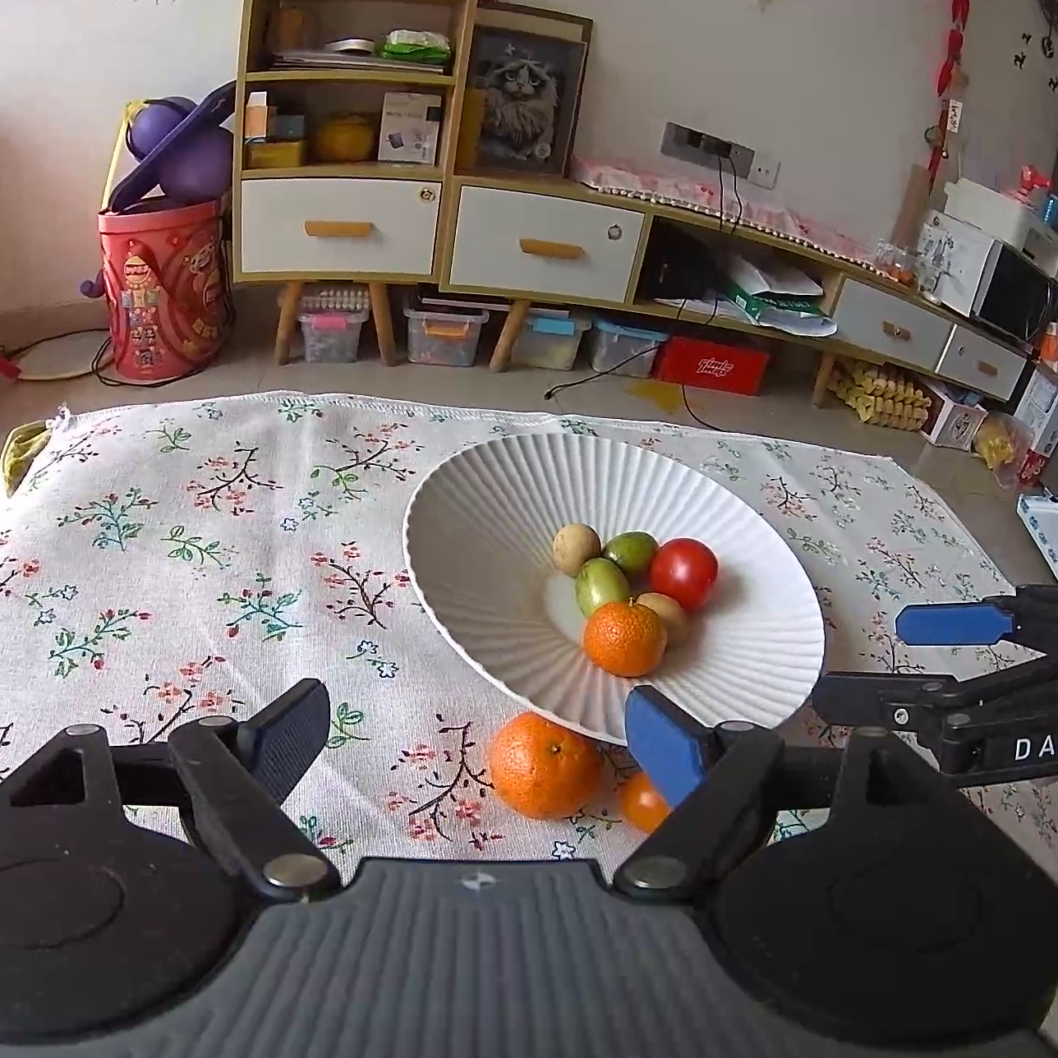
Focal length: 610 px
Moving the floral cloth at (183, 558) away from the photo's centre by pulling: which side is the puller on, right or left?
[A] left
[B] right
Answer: [A]
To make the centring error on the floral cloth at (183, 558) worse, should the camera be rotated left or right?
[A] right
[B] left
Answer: [A]
